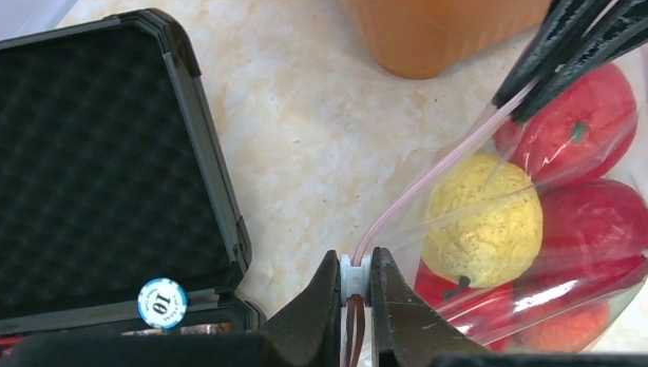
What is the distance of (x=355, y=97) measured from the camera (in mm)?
458

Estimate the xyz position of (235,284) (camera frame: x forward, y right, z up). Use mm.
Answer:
(363, -69, -80)

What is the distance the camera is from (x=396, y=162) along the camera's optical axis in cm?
42.7

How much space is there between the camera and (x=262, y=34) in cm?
50.5

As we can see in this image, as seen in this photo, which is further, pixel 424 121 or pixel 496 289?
pixel 424 121

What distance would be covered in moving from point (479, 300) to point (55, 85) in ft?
1.05

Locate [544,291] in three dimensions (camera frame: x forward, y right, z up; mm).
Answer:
(228, 115, -57)

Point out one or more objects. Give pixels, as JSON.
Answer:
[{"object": "zipper", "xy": [438, 171]}]

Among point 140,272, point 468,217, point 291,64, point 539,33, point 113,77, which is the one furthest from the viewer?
point 291,64

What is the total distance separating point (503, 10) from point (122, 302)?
38.8cm

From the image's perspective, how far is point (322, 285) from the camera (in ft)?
0.37

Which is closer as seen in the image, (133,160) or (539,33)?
(539,33)

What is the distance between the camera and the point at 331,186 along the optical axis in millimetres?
433

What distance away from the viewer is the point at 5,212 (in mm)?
383

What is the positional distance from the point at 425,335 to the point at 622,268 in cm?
20.1

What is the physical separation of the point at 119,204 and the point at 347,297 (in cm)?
29.6

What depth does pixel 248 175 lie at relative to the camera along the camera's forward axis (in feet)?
1.49

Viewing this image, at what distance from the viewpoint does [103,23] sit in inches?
11.84
